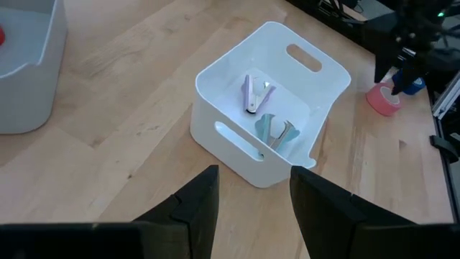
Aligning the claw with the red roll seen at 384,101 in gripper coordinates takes 26.6 centimeters to the right and 3.6 centimeters down.
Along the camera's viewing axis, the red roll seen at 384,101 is 42.1 centimeters out.
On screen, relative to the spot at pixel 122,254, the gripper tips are higher.
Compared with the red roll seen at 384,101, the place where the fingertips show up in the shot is lower.
